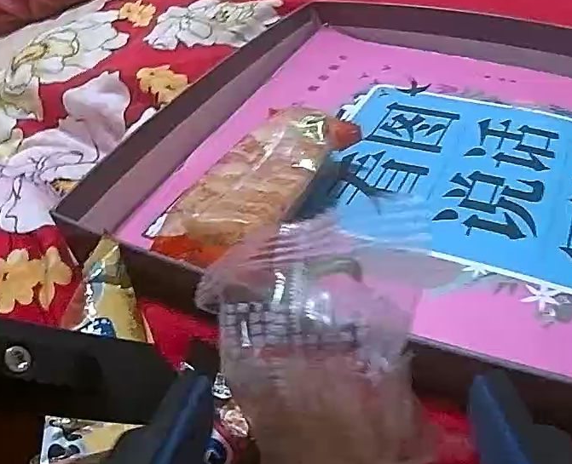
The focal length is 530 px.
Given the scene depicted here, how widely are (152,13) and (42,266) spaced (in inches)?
11.06

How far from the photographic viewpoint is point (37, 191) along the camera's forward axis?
9.33 inches

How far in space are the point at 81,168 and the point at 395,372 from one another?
0.248 m

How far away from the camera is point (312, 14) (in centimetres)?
32.2

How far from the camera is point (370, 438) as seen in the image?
99 mm

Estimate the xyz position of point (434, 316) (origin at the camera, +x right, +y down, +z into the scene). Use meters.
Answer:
(0.047, 0.027, 0.161)

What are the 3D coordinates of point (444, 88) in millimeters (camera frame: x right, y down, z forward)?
(85, -79, 267)

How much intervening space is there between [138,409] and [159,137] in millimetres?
155

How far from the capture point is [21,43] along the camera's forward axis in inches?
22.06

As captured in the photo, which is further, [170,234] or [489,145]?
[489,145]

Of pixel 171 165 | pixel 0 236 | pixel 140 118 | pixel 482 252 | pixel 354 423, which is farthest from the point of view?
pixel 140 118

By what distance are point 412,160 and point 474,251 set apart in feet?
0.202

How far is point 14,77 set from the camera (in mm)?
350

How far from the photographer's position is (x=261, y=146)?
20.7 cm

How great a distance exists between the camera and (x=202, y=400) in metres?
0.103

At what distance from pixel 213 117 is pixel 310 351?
190 millimetres

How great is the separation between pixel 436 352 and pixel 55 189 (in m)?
0.217

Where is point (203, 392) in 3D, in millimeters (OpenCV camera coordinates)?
(-18, 33, 105)

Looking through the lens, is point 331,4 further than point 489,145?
Yes

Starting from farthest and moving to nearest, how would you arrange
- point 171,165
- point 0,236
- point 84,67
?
point 84,67 → point 171,165 → point 0,236

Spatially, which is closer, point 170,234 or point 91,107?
point 170,234

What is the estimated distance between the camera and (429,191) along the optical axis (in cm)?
20.6

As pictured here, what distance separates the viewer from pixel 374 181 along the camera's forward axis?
217 mm
